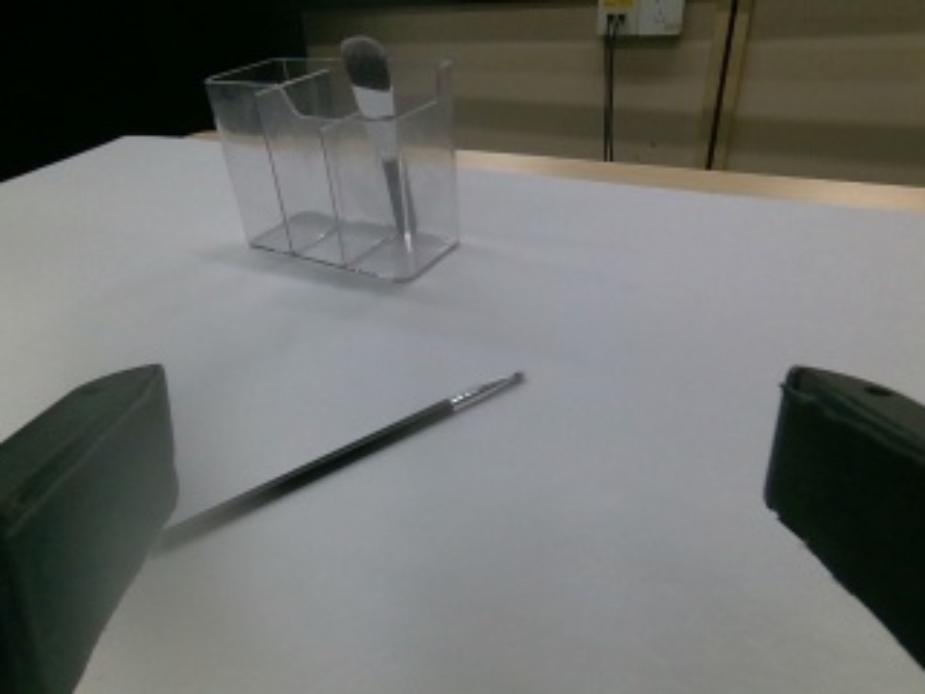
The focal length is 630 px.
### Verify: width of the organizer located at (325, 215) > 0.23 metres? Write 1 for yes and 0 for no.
0

